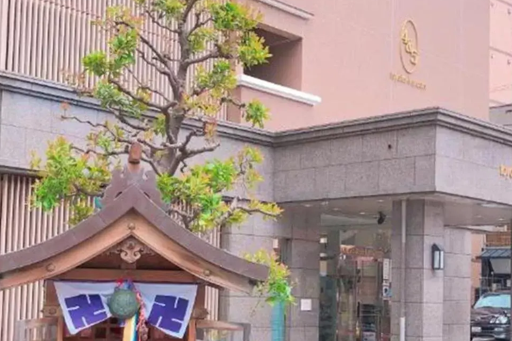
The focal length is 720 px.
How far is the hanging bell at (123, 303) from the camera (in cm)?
575.4
